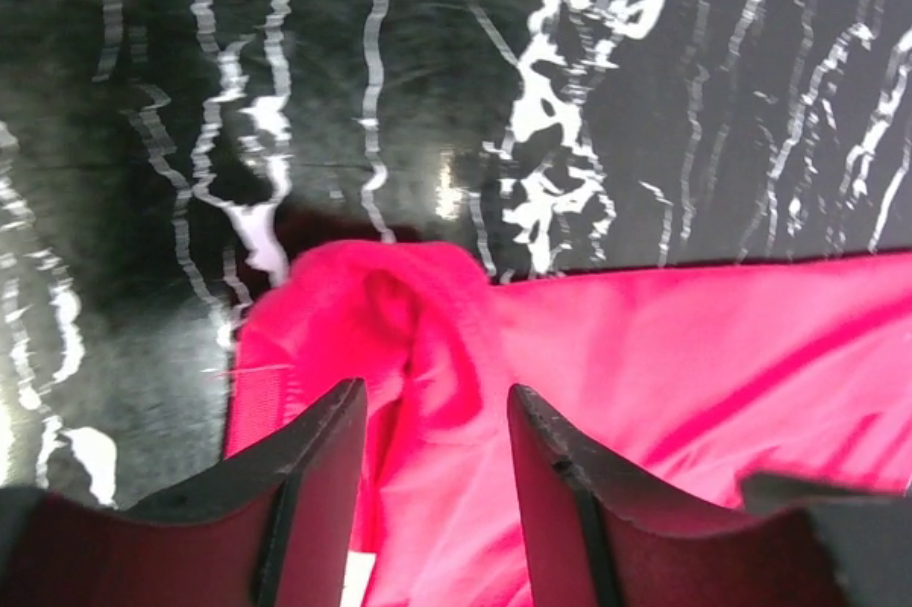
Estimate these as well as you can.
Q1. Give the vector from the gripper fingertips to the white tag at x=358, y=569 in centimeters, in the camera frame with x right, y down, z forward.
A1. (-2.7, 6.6, 5.1)

